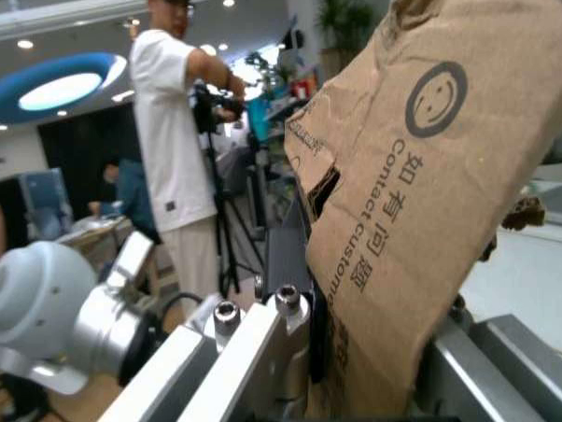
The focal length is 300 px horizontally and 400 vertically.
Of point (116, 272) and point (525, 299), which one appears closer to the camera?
point (116, 272)

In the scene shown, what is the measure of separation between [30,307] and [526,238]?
0.88 metres

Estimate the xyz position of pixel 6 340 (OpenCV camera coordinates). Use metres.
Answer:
(-0.264, 0.093, 0.286)

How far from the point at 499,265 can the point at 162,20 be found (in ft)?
4.51

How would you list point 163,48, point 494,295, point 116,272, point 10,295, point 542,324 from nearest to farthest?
point 10,295 < point 116,272 < point 542,324 < point 494,295 < point 163,48

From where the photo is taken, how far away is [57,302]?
0.30 metres

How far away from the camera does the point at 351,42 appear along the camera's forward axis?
3544mm

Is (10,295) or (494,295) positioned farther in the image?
(494,295)

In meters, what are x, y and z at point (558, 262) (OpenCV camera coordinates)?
(0.525, 0.073, 0.565)

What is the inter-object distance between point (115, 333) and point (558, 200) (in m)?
1.00

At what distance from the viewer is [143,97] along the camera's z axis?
4.247 feet

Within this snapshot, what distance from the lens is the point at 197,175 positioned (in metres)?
1.39

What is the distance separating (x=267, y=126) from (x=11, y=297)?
4240mm

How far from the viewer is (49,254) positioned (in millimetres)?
306

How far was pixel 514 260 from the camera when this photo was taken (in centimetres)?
60.5

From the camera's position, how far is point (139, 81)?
125.6 centimetres

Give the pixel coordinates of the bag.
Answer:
(423, 194)

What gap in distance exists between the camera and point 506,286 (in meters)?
0.54
